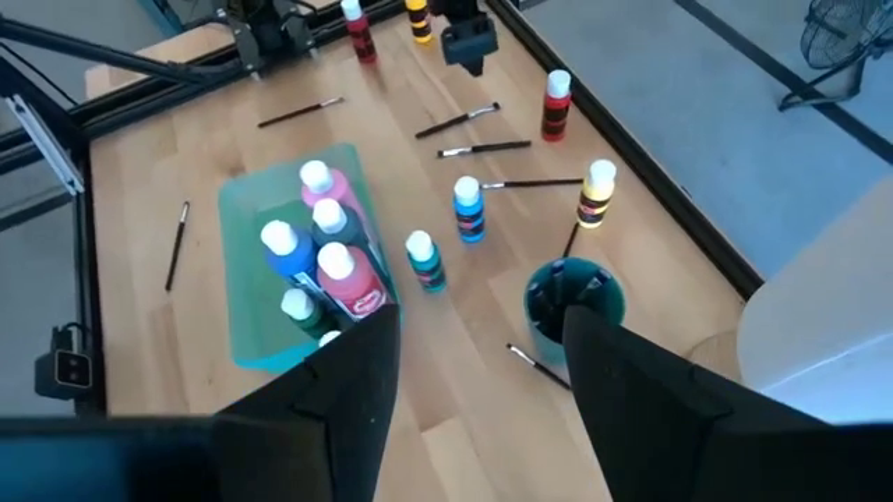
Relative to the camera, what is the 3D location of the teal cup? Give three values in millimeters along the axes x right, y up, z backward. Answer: (120, -32, -425)
